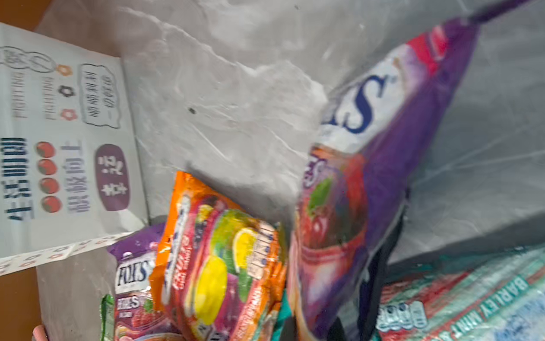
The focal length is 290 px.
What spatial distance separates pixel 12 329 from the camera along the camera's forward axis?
0.649 metres

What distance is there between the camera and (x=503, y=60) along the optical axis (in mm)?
133

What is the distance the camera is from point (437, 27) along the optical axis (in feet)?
0.492

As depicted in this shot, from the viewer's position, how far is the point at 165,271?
0.976 feet

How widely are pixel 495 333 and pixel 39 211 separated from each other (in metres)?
0.340

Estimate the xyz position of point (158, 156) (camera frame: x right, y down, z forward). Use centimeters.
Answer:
(-12.7, -1.5, 35.3)

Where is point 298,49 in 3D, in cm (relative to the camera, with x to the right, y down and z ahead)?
(2.1, -8.6, 21.8)

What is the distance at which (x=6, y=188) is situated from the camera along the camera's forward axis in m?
0.266

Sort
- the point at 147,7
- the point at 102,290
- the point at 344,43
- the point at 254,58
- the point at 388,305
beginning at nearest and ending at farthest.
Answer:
the point at 388,305
the point at 344,43
the point at 254,58
the point at 147,7
the point at 102,290

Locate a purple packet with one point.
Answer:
(374, 165)

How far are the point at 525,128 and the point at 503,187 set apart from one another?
0.098 feet

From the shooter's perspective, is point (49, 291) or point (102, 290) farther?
point (49, 291)

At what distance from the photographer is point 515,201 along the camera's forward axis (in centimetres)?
13.2

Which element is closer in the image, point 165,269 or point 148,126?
point 165,269

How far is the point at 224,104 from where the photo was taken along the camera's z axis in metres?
0.276

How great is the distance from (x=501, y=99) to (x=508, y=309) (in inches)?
3.76

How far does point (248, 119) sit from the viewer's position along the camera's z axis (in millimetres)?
256

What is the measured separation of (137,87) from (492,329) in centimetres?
40.2
